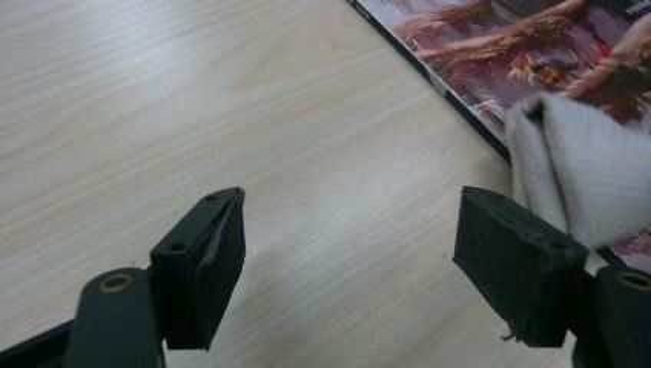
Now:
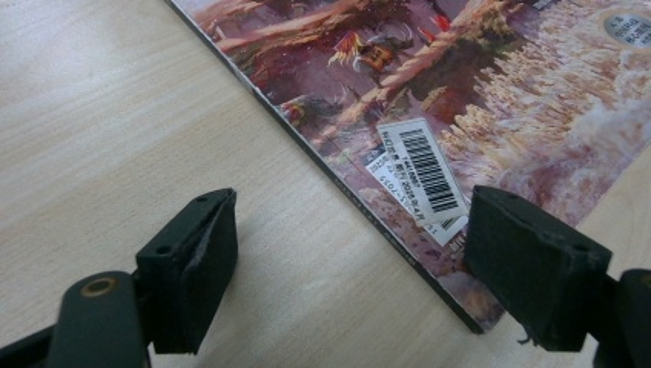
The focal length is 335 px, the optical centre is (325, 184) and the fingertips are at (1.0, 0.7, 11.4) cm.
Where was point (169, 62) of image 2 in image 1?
[369, 64]
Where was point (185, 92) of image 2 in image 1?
[383, 91]
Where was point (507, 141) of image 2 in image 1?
out of view
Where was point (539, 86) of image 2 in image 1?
out of view
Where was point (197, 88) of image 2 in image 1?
[397, 86]
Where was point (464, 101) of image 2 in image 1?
[629, 118]
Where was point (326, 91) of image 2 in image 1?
[510, 98]
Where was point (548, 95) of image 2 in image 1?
out of view
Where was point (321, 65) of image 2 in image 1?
[503, 77]
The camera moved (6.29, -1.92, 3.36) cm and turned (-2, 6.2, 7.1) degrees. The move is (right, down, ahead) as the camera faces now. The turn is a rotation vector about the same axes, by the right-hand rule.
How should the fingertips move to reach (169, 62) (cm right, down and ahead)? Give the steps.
In image 1: (369, 64)
Lens distortion: small
Corrected for the turn = (369, 64) rotated by (2, -6.2, -7.1) degrees = (317, 49)
Shift in x = 317 - 169 = 148 px
Pixels from centre = 317 - 325 = -8 px
Depth = (focal length * move right - pixels from centre * move ahead) / shift = (335 * 6.29 - (-8) * 3.36) / 148 = (2107.15 - (-26.88)) / 148 = 2134.03 / 148 = 14.4 cm
Right of the camera = (x - centre x) * depth / focal length = (169 - 325) * 14.4 / 335 = -6.7 cm
Down from the camera = (y - centre y) * depth / focal length = (62 - 184) * 14.4 / 335 = -5.2 cm
From the fingertips = (right, down, depth) - fingertips = (-6.7, -5.2, 14.4) - (1.0, 0.7, 11.4) = (-7.7, -5.9, 3.0) cm
Is that point where the fingertips would close? no
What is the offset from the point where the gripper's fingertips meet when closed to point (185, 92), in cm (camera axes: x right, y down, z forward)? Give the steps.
In image 1: (383, 91)
Lens distortion: small
Corrected for the turn = (383, 91) rotated by (2, -6.2, -7.1) degrees = (334, 75)
Shift in x = 334 - 185 = 149 px
Pixels from centre = 334 - 325 = 9 px
Depth = (focal length * move right - pixels from centre * move ahead) / shift = (335 * 6.29 - 9 * 3.36) / 149 = (2107.15 - 30.24) / 149 = 2076.91 / 149 = 13.9 cm
Right of the camera = (x - centre x) * depth / focal length = (185 - 325) * 13.9 / 335 = -5.8 cm
Down from the camera = (y - centre y) * depth / focal length = (92 - 184) * 13.9 / 335 = -3.8 cm
From the fingertips = (right, down, depth) - fingertips = (-5.8, -3.8, 13.9) - (1.0, 0.7, 11.4) = (-6.8, -4.5, 2.5) cm
Is that point where the fingertips would close? no
